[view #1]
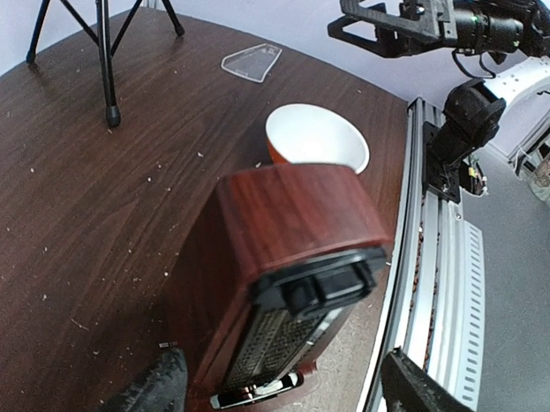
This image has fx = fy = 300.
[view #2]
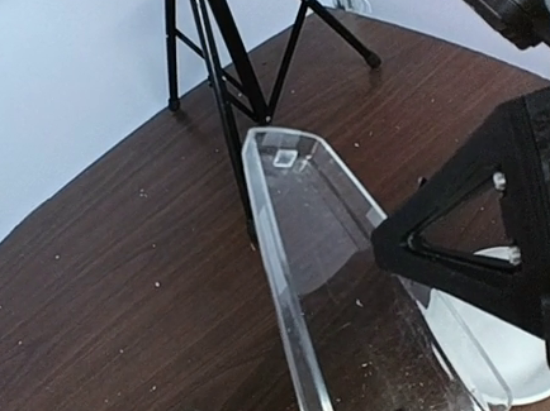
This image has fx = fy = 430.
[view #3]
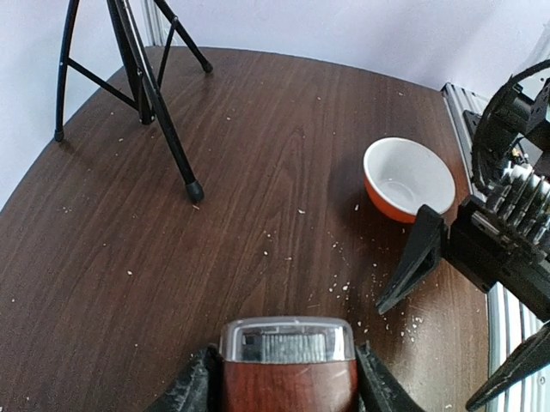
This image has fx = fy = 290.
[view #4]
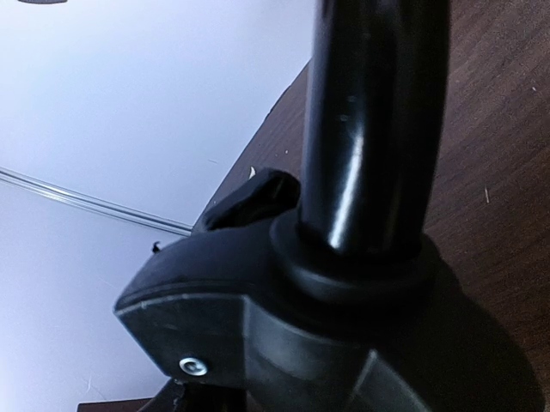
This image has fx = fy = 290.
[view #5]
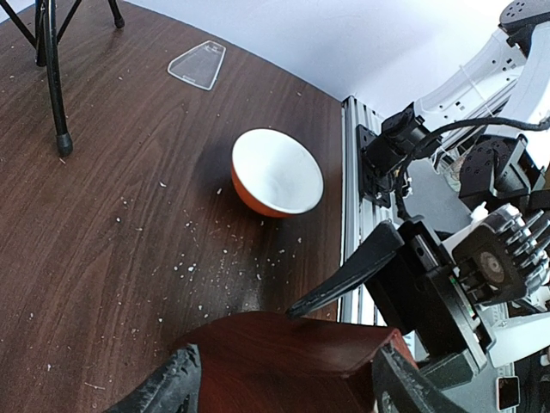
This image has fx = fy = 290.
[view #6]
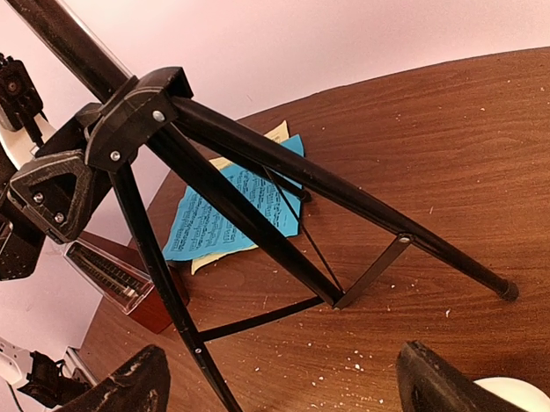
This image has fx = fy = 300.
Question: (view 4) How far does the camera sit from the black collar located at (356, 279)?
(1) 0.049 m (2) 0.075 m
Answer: (1)

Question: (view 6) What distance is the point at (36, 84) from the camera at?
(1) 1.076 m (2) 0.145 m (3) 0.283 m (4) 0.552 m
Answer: (4)

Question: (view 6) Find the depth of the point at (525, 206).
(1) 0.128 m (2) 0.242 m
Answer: (2)

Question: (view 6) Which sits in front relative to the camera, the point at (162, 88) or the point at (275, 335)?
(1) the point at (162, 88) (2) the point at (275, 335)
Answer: (1)

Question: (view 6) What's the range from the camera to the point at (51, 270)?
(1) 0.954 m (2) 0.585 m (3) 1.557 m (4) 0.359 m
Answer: (2)

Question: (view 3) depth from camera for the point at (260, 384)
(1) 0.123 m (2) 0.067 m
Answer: (2)

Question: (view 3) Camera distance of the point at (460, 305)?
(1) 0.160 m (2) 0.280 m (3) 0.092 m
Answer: (2)

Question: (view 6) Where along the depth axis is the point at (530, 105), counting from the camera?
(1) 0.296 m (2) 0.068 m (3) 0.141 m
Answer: (1)

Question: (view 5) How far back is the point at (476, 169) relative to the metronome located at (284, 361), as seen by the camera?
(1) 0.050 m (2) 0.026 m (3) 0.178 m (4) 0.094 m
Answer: (4)

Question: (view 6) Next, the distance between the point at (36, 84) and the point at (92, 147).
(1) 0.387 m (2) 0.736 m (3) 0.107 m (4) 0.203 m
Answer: (2)

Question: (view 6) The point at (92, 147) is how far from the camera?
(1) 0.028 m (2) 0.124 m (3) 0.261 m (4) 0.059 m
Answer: (2)

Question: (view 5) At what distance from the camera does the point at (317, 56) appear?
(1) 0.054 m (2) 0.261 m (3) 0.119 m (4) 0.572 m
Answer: (4)

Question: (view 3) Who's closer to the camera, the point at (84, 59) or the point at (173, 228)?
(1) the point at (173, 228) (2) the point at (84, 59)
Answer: (1)

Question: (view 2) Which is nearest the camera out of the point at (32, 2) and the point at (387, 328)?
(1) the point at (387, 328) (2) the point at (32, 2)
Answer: (1)

